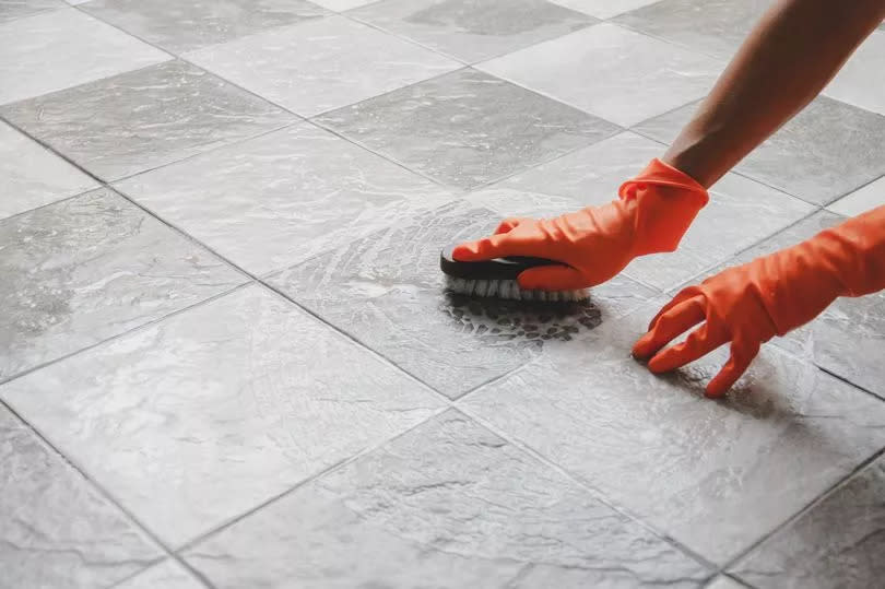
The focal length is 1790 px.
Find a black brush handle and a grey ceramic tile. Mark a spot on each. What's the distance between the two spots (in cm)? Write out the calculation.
Black brush handle: pixel (490, 267), depth ≈ 163.9 cm
Grey ceramic tile: pixel (432, 315), depth ≈ 162.8 cm
Offset in the image plane ≈ 6.9 cm
Depth offset = 163.9 - 162.8 = 1.1 cm
Straight-line distance = √(offset in the image plane² + depth offset²) = √(6.9² + 1.1²) = 7.0 cm
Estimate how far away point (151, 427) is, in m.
1.482
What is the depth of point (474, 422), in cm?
150.1
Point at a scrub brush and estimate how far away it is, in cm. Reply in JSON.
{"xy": [499, 279], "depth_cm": 164.4}
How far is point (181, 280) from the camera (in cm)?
166.6
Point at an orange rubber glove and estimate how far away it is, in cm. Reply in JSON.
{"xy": [599, 232], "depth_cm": 163.0}
